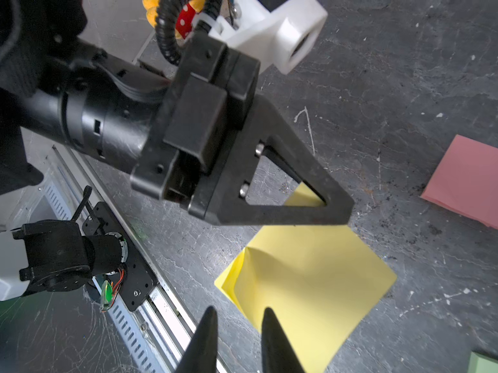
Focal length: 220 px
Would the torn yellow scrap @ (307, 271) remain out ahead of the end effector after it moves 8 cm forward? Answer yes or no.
No
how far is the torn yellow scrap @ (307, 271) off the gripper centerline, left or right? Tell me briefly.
3.8 cm right or so.
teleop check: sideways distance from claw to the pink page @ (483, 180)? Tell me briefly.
25.7 cm right, roughly.
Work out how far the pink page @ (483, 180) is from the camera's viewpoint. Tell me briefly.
That's 23.1 cm.
